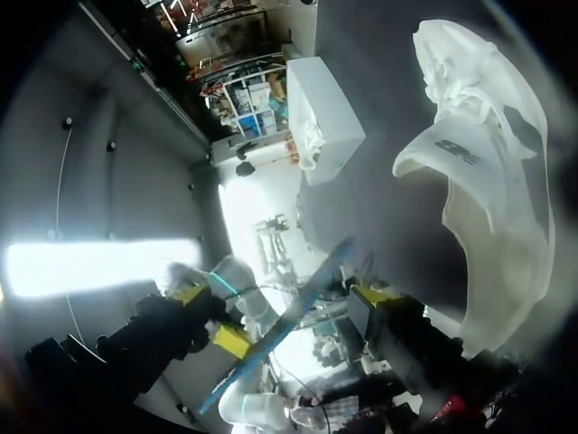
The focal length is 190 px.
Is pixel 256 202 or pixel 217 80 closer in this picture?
pixel 217 80

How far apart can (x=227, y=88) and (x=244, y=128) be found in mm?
1678

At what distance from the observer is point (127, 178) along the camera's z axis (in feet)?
6.92

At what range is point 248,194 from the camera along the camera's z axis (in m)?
4.93

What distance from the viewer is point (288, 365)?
350.0cm

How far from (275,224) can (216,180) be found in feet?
12.07

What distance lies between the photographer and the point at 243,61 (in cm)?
239.9

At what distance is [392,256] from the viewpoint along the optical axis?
0.40m

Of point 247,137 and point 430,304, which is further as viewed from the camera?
point 247,137

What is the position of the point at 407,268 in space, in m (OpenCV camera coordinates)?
(0.268, 0.107, 0.335)

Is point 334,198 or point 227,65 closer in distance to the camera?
point 334,198

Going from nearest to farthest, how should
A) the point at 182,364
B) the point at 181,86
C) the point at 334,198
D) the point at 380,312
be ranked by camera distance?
the point at 380,312 < the point at 334,198 < the point at 182,364 < the point at 181,86

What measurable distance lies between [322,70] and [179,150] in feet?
14.42

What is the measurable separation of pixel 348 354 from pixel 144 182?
12.582 ft

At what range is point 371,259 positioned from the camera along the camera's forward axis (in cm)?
54.4

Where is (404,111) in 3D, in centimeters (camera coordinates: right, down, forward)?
(18.6, -16.4, 21.4)

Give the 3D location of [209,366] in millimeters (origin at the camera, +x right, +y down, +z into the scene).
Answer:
(-1266, 2535, 2372)

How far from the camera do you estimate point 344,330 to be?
6.200ft

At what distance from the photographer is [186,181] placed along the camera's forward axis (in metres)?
4.13

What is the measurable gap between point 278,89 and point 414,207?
3.36 m

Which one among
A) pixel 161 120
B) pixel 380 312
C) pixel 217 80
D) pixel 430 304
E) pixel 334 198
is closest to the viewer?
pixel 380 312

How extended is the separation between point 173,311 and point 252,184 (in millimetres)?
5033

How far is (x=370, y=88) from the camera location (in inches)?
10.49
